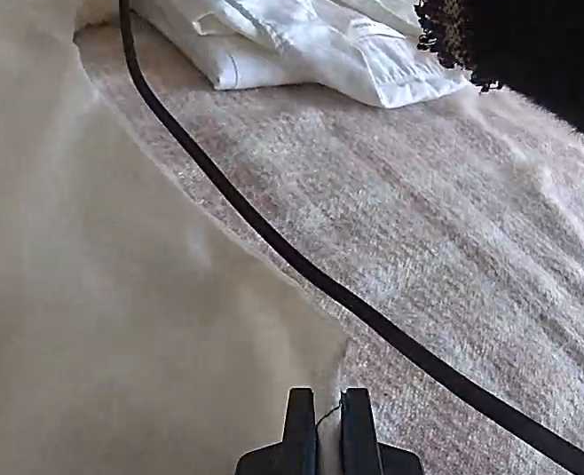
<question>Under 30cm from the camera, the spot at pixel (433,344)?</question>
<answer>Yep.</answer>
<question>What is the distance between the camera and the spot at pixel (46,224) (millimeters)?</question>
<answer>170mm.</answer>
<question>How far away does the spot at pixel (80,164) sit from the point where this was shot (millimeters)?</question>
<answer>196mm.</answer>
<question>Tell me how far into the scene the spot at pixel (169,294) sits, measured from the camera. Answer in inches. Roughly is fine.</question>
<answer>6in.</answer>
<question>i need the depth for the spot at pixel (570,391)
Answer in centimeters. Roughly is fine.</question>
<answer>19cm.</answer>
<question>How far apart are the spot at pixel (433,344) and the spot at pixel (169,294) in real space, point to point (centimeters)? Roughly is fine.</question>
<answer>9cm.</answer>
